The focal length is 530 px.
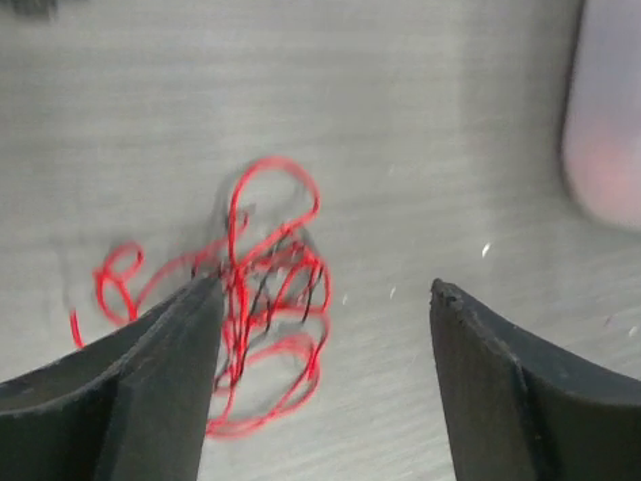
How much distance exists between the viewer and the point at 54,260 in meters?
0.263

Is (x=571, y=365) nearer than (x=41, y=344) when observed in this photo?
Yes

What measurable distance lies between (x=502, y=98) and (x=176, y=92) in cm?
22.5

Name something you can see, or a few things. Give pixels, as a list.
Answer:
- cables (258,291)

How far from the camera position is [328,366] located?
33.3 cm

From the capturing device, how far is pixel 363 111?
32.6 cm

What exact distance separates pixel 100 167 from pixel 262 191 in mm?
85

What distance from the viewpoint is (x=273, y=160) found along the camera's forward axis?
0.305 m

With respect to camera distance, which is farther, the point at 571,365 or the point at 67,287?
the point at 67,287

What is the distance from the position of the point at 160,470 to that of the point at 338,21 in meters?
0.278

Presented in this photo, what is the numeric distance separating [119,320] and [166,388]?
0.631 feet

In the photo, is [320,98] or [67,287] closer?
[67,287]

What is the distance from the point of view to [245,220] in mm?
301

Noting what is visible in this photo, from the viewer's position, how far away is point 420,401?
36.6 centimetres

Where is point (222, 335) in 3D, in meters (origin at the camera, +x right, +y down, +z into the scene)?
(-0.055, 0.053, 0.302)

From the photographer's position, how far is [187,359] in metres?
0.116

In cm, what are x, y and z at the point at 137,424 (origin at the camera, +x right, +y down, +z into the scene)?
(-2.9, 2.9, 8.6)

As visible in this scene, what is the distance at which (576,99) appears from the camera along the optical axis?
371 mm
